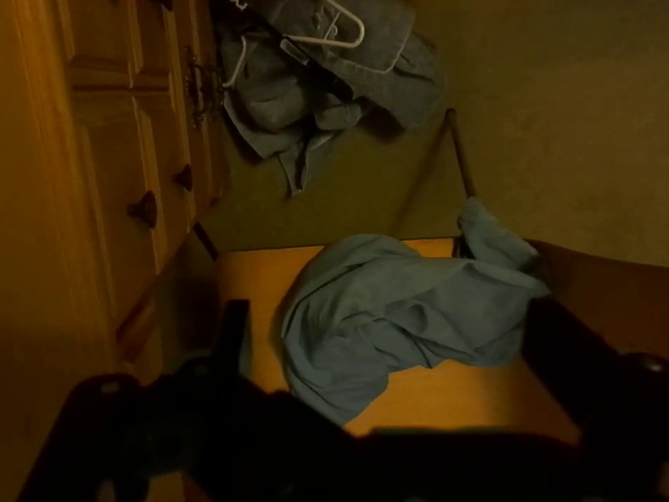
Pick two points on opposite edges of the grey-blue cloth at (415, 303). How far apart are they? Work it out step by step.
Real span ≈ 34.7 cm
Endpoints: (285, 353), (539, 257)
Span in pixels = √((539 − 285)² + (353 − 257)²) = 272 px
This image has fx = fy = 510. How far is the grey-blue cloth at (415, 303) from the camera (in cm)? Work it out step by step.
Distance = focal length × real span ÷ span in pixels = 510 × 34.7 ÷ 272 = 65.1 cm
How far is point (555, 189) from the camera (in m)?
1.03
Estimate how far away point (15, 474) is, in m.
0.38
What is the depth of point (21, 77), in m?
0.28
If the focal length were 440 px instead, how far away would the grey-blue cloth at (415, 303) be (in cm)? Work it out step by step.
Distance = focal length × real span ÷ span in pixels = 440 × 34.7 ÷ 272 = 56.1 cm
